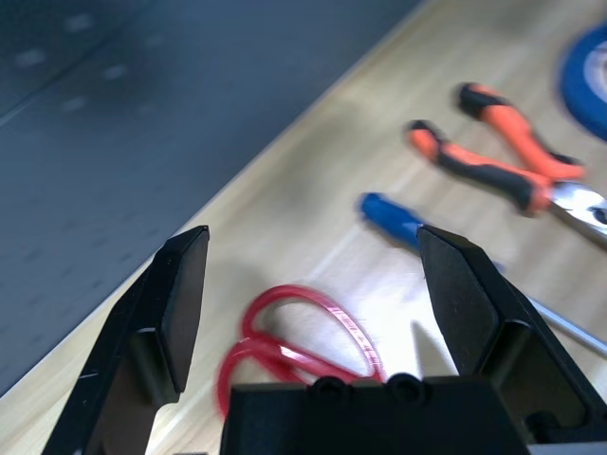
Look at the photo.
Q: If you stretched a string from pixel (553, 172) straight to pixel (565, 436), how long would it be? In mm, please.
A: 218 mm.
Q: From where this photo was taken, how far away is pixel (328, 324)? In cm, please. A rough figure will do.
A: 23 cm.
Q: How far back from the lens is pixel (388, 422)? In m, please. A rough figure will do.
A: 0.06 m.
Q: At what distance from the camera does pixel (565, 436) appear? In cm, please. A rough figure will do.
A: 6 cm.
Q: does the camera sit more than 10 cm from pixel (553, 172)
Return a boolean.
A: True
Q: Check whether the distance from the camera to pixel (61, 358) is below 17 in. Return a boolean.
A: True
